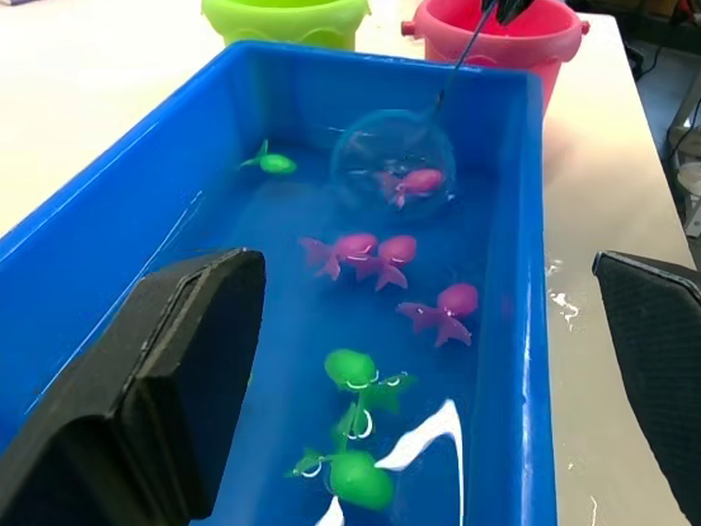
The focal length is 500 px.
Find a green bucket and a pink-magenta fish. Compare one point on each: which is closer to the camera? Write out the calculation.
Green bucket: pixel (304, 15), depth: about 31.3 cm
Pink-magenta fish: pixel (396, 250), depth: about 25.3 cm
Comparison: 25.3 < 31.3
Closer to the camera: pink-magenta fish
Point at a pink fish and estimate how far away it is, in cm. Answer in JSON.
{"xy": [459, 299], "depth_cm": 22.9}
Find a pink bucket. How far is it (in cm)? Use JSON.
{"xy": [544, 38], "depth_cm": 29.9}
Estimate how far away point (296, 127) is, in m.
0.325
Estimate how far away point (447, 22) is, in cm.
35.9
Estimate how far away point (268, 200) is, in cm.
29.5
